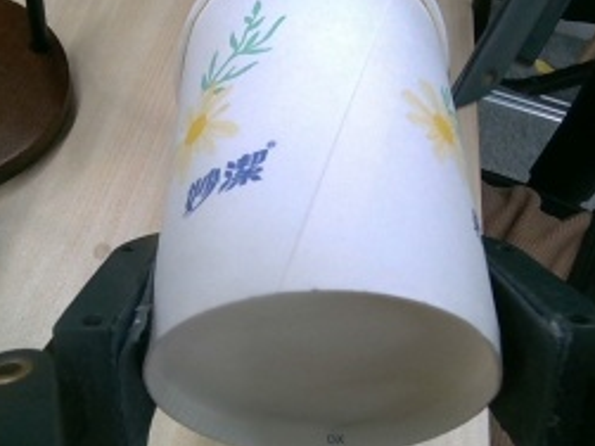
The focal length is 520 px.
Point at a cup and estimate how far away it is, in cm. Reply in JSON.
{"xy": [318, 190], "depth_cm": 6.3}
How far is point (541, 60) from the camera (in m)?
1.41
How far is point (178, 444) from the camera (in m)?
0.16
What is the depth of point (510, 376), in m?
0.07
